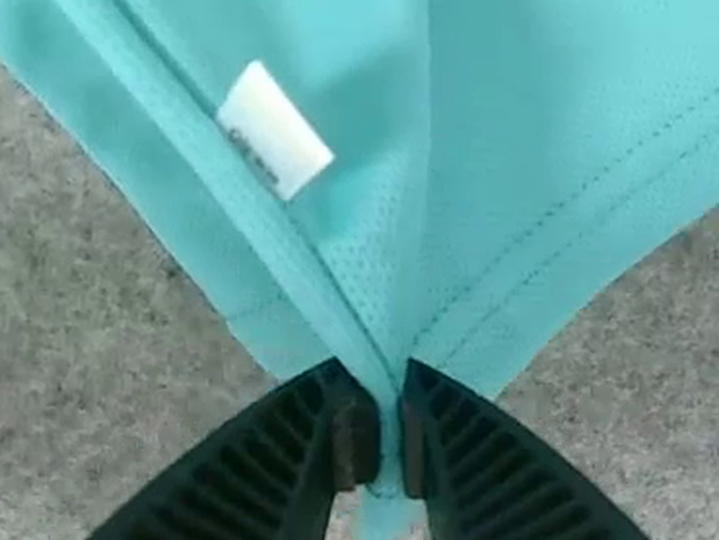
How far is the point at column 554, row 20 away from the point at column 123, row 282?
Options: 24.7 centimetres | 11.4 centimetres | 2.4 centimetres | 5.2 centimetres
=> 11.4 centimetres
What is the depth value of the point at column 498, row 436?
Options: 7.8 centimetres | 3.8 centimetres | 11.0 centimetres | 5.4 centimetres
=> 11.0 centimetres
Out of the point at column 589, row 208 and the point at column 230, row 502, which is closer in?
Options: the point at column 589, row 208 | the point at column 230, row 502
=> the point at column 230, row 502
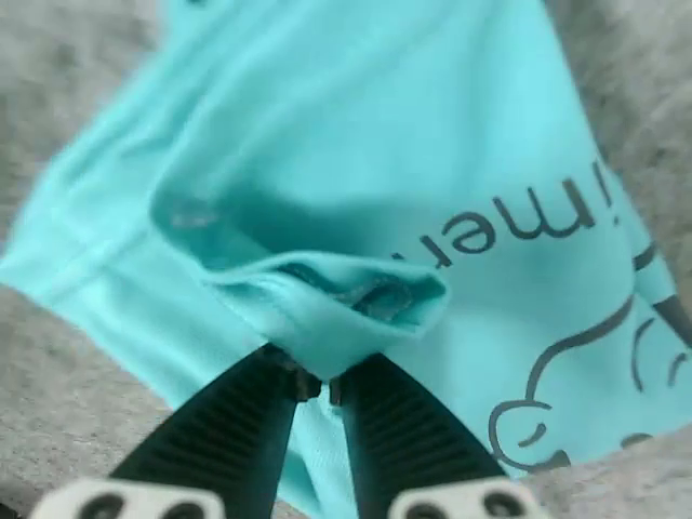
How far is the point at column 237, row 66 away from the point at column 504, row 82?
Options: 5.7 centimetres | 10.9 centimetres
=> 5.7 centimetres
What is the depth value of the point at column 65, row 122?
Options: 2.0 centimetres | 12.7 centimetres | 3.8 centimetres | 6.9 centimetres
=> 12.7 centimetres
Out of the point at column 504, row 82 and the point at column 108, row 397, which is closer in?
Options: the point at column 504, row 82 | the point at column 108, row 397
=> the point at column 504, row 82
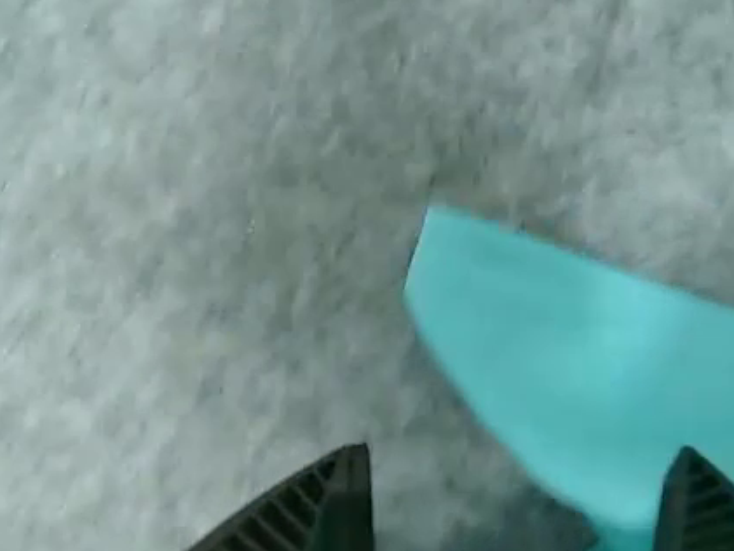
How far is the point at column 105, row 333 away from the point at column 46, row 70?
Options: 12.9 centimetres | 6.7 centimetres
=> 6.7 centimetres
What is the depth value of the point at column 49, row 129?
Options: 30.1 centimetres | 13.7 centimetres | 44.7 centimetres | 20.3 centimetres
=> 20.3 centimetres
